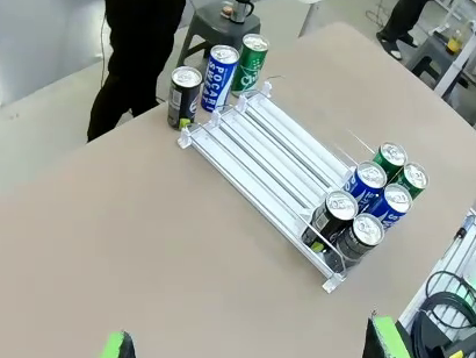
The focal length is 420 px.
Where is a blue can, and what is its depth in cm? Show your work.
Pixel: (368, 178)
Edge pixels: (354, 196), (380, 166)
Apparent size = sqrt((380 - 354)^2 + (196 - 166)^2) = 40 px
Actual size: about 6.3 cm
Depth = focal length * actual size / apparent size = 420 * 6.3 / 40 = 66.2 cm
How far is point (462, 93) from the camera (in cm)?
261.6
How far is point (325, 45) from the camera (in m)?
1.02
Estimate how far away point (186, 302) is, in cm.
61.6
